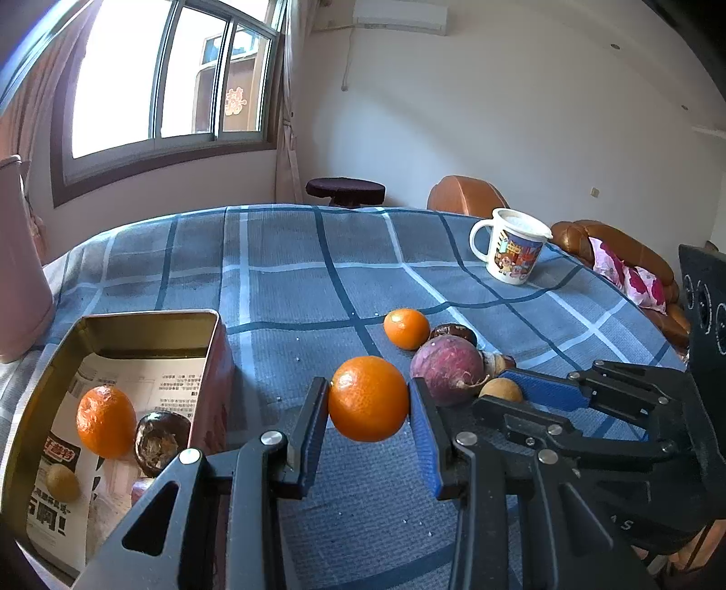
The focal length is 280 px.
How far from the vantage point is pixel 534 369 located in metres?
0.232

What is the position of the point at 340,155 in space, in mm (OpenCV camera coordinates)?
(-227, -1427, 2242)

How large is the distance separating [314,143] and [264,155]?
0.567m

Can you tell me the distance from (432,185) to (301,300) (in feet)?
7.776

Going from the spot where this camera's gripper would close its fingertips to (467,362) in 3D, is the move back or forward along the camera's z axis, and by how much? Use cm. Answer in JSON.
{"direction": "forward", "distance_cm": 3.8}

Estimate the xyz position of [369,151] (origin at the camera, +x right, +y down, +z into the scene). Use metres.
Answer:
(0.032, -1.429, 2.188)

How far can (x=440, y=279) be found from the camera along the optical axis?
1.178 ft

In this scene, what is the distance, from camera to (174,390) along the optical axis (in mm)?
163

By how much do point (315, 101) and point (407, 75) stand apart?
0.858 m

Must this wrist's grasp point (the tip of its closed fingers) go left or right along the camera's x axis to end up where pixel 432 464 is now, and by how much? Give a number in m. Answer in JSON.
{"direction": "right", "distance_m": 0.020}

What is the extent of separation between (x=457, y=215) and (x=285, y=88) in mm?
2168

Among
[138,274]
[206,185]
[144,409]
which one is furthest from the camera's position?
[206,185]

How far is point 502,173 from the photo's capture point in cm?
204.7

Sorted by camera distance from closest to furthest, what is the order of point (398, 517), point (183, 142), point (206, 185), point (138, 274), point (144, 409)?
point (398, 517) < point (144, 409) < point (138, 274) < point (183, 142) < point (206, 185)

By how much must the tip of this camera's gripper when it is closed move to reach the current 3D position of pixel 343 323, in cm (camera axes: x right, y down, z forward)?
(-2.0, -2.4, 12.9)

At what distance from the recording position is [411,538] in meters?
0.109

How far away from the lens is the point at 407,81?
1.752 metres

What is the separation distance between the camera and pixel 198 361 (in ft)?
0.620

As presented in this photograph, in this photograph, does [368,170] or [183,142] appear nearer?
[183,142]

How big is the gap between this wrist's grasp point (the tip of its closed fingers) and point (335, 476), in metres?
0.060

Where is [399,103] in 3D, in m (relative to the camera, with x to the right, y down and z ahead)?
(0.292, -1.795, 1.892)

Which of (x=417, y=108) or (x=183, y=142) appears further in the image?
(x=417, y=108)

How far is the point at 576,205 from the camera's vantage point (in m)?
1.993

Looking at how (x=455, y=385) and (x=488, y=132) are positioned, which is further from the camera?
(x=488, y=132)

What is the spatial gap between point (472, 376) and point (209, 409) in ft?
0.514

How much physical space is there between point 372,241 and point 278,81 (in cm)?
226.3

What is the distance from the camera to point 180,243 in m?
0.293
